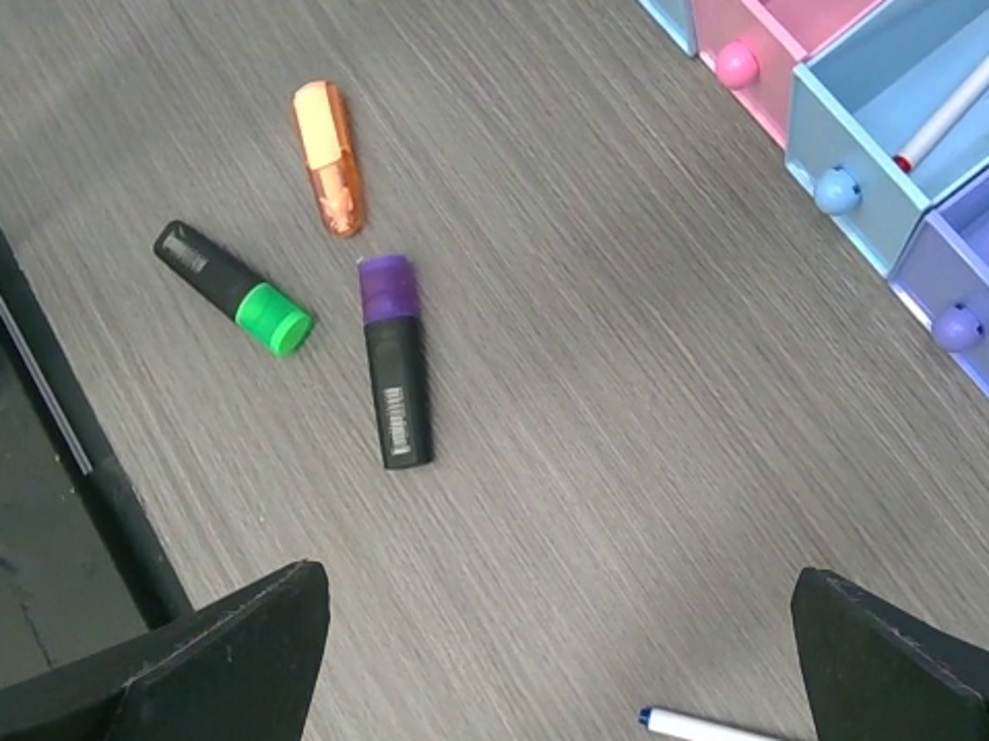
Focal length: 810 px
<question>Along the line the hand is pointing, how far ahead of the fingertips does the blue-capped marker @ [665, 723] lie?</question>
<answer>6.6 cm from the fingertips.</answer>
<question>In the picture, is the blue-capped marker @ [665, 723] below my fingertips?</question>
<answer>Yes.</answer>
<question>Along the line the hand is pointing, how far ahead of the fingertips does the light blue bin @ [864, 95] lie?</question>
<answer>28.0 cm from the fingertips.</answer>
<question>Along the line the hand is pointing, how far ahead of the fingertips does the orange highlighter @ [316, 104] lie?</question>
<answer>34.0 cm from the fingertips.</answer>
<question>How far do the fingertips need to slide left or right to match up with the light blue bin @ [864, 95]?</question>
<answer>It comes to 13.2 cm right.</answer>
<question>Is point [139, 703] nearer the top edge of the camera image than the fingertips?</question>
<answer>No.</answer>
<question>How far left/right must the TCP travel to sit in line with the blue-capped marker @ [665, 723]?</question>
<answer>Probably 4.4 cm right.</answer>
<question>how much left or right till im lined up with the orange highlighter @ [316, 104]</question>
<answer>From here, 13.2 cm left.</answer>
